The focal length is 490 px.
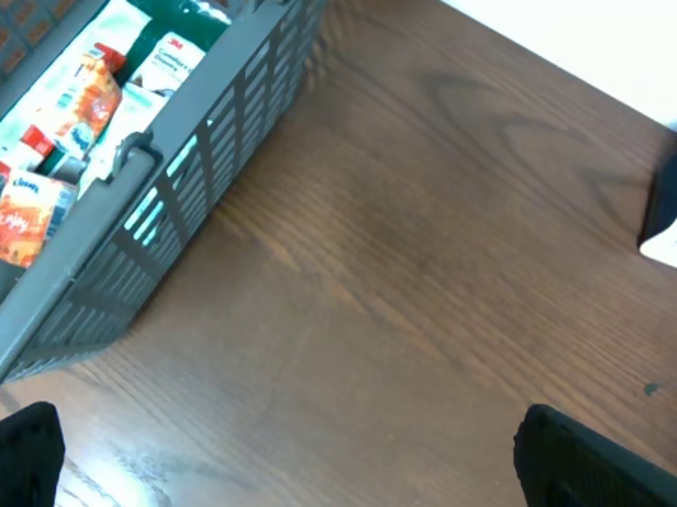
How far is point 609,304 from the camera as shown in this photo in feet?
1.667

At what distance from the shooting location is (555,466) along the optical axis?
3.36 inches

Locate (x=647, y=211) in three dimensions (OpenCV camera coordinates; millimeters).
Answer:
(314, -43, 538)

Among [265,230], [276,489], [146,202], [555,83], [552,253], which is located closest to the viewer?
[146,202]

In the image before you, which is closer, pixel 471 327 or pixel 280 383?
pixel 280 383

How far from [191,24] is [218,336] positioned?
303mm

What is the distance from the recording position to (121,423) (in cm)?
40.9

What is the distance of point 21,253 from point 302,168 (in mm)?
263

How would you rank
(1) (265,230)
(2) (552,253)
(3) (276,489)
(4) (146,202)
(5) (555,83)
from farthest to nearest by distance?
(5) (555,83) > (2) (552,253) > (1) (265,230) > (3) (276,489) > (4) (146,202)

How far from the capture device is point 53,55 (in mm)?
439

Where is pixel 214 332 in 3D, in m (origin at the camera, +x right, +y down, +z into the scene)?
(-0.114, 0.072, 0.440)

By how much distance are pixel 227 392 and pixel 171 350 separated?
0.208ft

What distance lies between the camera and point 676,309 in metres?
0.518

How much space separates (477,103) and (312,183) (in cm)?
20.2

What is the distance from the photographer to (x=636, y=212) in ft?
1.765

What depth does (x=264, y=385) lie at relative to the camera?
0.436 metres

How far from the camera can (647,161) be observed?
0.556 meters

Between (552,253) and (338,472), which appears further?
(552,253)

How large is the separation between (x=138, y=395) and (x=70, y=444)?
0.069 meters

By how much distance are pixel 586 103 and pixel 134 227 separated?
50.9 centimetres

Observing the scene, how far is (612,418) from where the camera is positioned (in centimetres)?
48.1

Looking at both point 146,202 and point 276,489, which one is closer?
point 146,202

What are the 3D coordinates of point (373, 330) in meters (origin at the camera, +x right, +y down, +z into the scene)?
(0.031, 0.072, 0.464)
